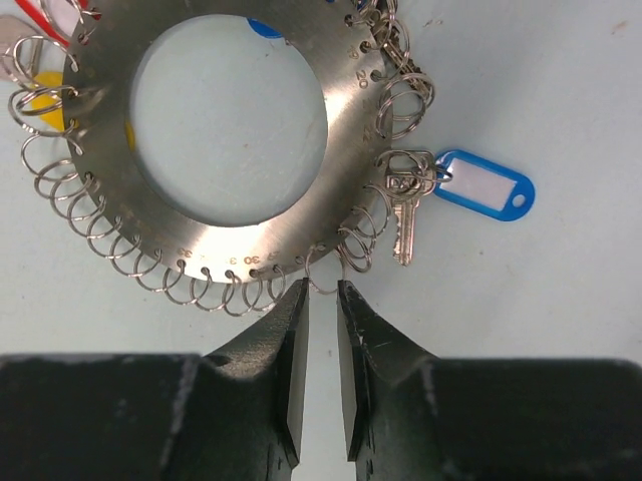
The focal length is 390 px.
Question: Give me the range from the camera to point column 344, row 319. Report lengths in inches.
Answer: Looks like 4.1 inches.

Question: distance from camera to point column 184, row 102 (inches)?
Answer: Looks like 6.8 inches.

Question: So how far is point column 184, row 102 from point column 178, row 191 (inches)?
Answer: ~1.6 inches

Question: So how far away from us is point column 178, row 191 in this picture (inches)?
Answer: The camera is 7.1 inches from point column 178, row 191.

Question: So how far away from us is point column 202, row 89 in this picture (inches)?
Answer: Depth: 6.7 inches.

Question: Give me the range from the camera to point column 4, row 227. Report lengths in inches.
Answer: It's 7.4 inches away.

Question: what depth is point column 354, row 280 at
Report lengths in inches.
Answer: Its depth is about 7.6 inches.

